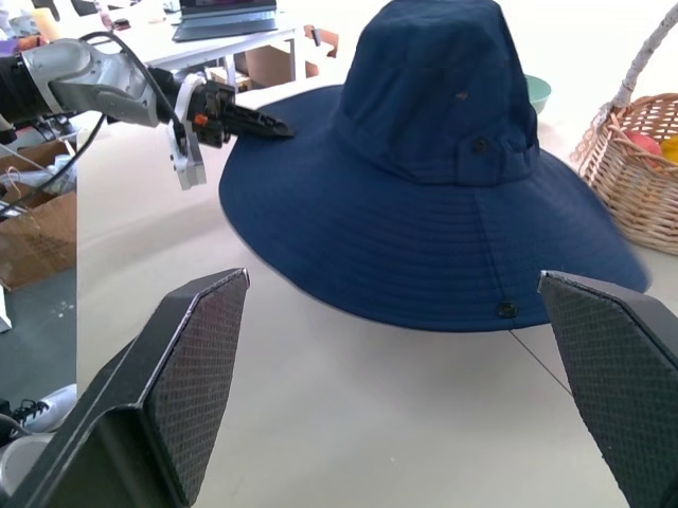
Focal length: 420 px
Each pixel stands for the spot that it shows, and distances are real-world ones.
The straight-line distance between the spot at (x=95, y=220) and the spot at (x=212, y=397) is 57.7 cm.
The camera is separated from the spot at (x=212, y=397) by 7.9 cm.
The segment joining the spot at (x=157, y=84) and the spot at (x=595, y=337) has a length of 42.9 cm.
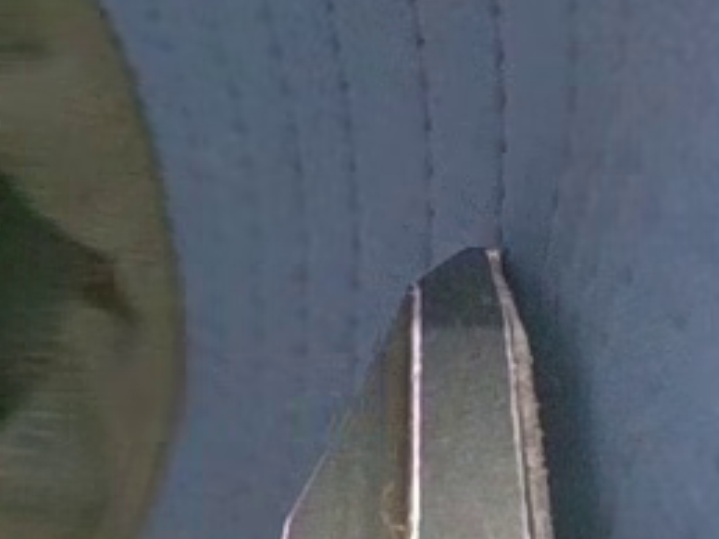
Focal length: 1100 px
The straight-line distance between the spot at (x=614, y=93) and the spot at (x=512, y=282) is 1.9 cm.
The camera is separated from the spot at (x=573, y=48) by 8.8 cm.
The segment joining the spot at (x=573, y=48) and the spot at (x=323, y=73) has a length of 3.1 cm.
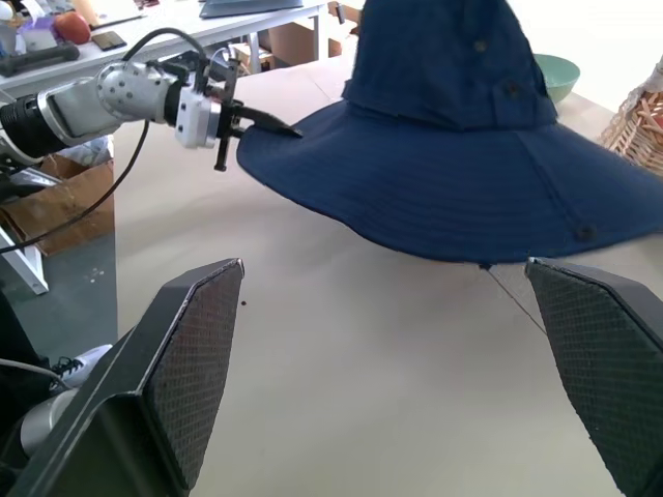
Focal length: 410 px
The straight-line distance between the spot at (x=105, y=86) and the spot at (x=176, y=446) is 42.5 cm.
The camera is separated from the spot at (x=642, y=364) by 6.4 cm.
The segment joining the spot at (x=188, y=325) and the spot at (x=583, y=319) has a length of 7.5 cm.
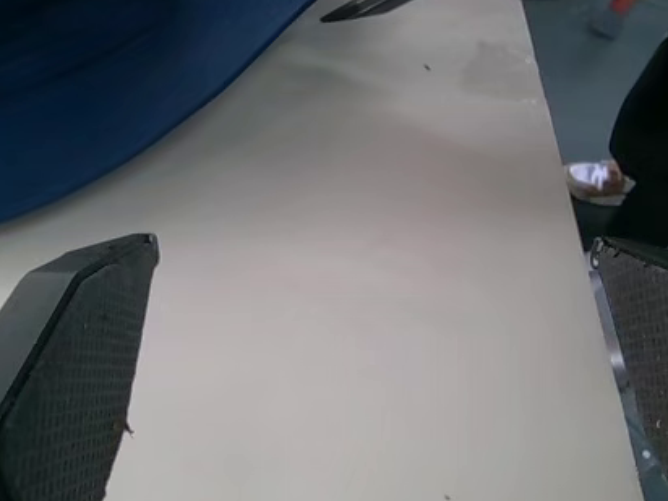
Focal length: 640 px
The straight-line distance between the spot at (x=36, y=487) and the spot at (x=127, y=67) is 31.8 cm.
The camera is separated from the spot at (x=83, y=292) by 7.5 cm.
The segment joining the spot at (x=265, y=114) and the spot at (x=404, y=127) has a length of 8.1 cm.
